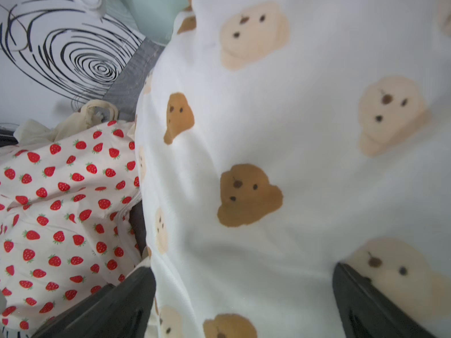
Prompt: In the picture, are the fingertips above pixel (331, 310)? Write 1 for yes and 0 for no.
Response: 1

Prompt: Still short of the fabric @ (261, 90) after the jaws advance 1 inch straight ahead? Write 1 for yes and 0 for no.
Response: 1

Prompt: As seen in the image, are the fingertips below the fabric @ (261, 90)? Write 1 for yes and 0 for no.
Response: 1

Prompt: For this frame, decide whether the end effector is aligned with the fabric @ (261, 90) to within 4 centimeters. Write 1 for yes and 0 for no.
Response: 0

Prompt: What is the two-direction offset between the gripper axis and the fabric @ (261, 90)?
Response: 0.8 centimeters to the right and 7.6 centimeters up

